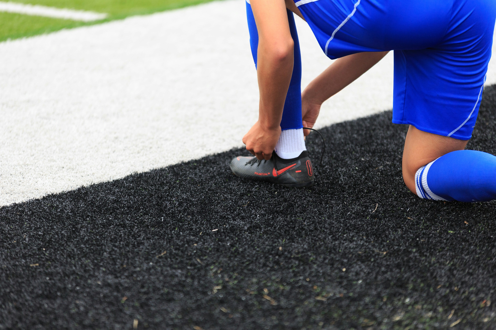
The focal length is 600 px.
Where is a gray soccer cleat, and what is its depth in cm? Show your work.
Pixel: (275, 170)
Endpoints: (229, 166), (313, 172)
Span in pixels = √((313 - 229)² + (172 - 166)²) = 84 px
Physical span ≈ 27.0 cm
Distance from the camera = focal length × physical span / span in pixels = 600 × 27.0 / 84 = 192.9 cm
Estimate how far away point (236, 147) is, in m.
2.26
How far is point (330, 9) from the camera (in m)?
1.58
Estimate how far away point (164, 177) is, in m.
2.04
